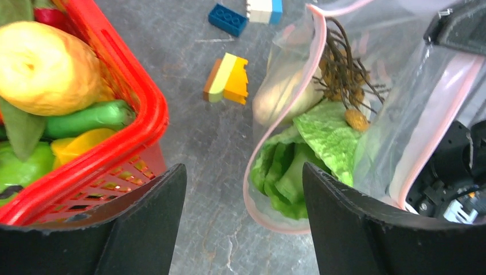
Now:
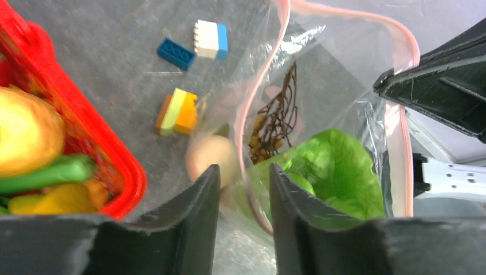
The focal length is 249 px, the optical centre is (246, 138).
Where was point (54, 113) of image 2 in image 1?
[89, 50]
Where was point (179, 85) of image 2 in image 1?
[230, 51]
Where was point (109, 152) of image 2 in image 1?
[126, 75]
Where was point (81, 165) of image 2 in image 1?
[116, 108]
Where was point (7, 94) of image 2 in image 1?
[43, 26]
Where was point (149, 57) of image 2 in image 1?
[200, 25]
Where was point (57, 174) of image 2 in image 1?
[94, 116]
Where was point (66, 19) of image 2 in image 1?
out of view
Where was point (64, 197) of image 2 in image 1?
[99, 139]
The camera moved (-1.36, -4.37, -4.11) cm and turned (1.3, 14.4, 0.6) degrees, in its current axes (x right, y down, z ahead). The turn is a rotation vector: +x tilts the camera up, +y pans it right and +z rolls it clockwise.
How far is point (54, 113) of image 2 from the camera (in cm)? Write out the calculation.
Match in image 1: (89, 50)
Lens distortion: small
Corrected for the turn = (89, 50) rotated by (-1.3, -14.4, -0.6) degrees = (-17, 39)
Disparity in y = 39 - 113 = -74 px
Pixels from centre = 39 - 138 = -99 px
Depth = (focal length × move down - pixels from centre × move ahead) / disparity = (249 × (-4.37) - (-99) × (-4.11)) / (-74) = (-1088.13 - 406.89) / (-74) = -1495.02 / (-74) = 20.2 cm
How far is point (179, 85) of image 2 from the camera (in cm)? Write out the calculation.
Match in image 1: (230, 51)
Lens distortion: small
Corrected for the turn = (230, 51) rotated by (-1.3, -14.4, -0.6) degrees = (164, 54)
Disparity in y = 54 - 85 = -31 px
Pixels from centre = 54 - 138 = -84 px
Depth = (focal length × move down - pixels from centre × move ahead) / disparity = (249 × (-4.37) - (-84) × (-4.11)) / (-31) = (-1088.13 - 345.24) / (-31) = -1433.37 / (-31) = 46.2 cm
